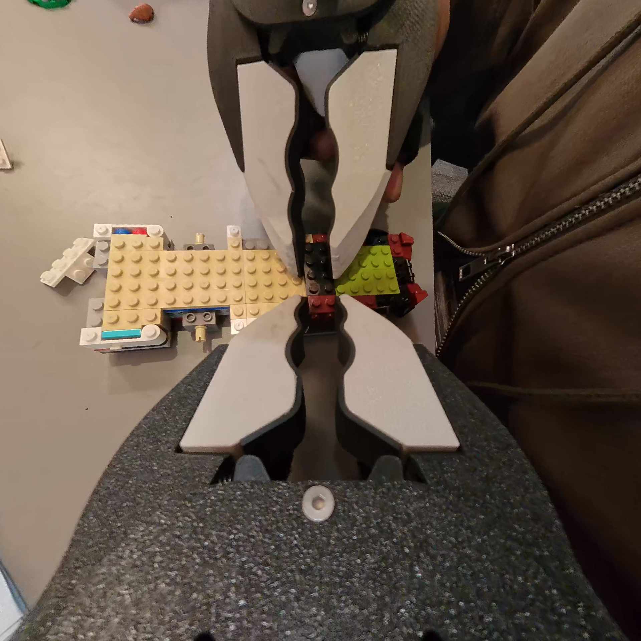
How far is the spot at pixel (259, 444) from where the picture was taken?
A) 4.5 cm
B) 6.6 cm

B

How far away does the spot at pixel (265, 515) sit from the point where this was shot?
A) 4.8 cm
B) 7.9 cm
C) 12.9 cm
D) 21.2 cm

A

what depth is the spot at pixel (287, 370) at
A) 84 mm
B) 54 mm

A

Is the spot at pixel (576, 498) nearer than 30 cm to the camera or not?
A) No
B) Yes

B

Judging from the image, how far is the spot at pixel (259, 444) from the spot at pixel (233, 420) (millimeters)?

9 mm.

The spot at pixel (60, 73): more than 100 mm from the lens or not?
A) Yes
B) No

A

